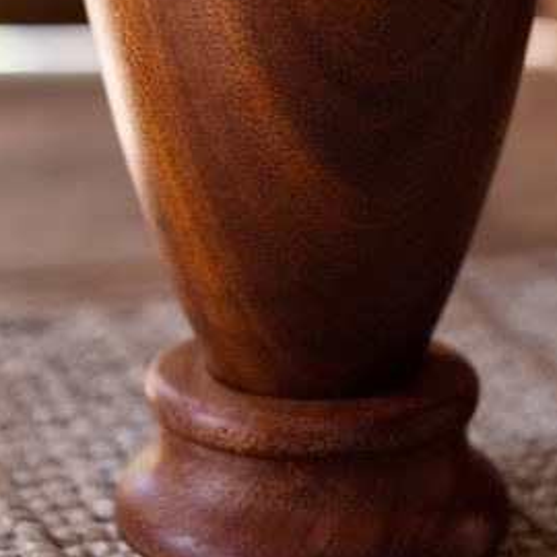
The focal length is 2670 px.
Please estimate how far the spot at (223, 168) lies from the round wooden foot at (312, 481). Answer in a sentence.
The estimated distance from the round wooden foot at (312, 481) to the spot at (223, 168) is 10.0 cm.

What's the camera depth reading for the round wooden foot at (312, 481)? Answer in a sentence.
The round wooden foot at (312, 481) appears at a camera distance of 78.4 cm.

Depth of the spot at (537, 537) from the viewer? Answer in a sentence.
Relative to the camera, the spot at (537, 537) sits at a depth of 82.7 cm.

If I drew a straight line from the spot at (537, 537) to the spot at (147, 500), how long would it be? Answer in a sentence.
The Euclidean distance from the spot at (537, 537) to the spot at (147, 500) measures 12.2 cm.

